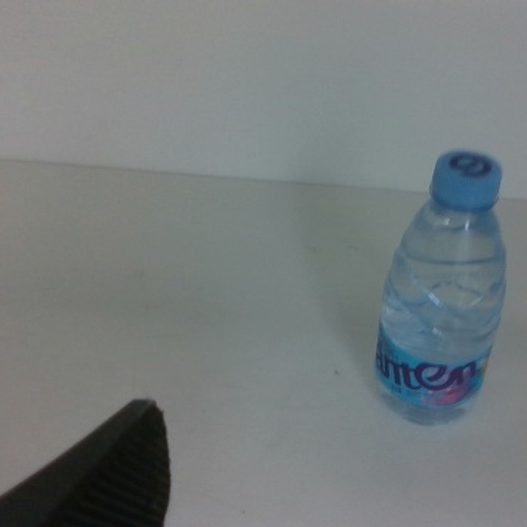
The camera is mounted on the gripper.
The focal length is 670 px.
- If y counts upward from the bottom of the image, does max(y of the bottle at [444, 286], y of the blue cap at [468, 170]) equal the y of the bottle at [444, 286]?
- No
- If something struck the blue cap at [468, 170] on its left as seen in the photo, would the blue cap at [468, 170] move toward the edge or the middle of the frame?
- The edge
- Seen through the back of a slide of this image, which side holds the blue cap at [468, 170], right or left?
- Left
